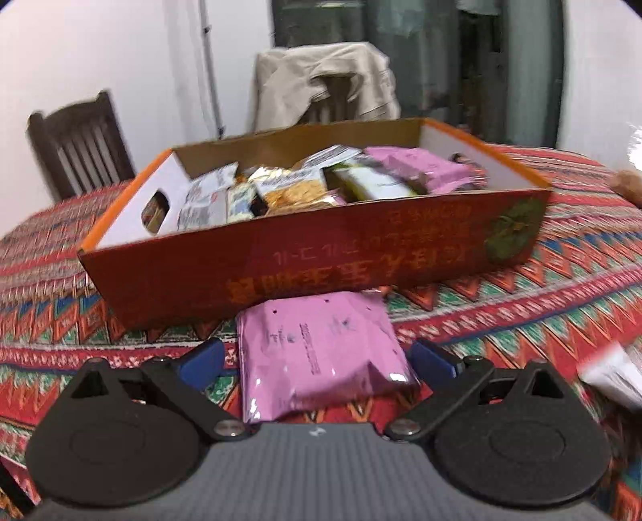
Prompt: What gripper opening do I need for the pink snack packet at (321, 352)?
(A) 1.7 in (B) 3.2 in (C) 0.9 in
Response: B

Prompt: For my depth test, please say which of the red cardboard box at (360, 260) and the pink snack packet at (321, 352) is the farther object.
(A) the pink snack packet (B) the red cardboard box
Response: B

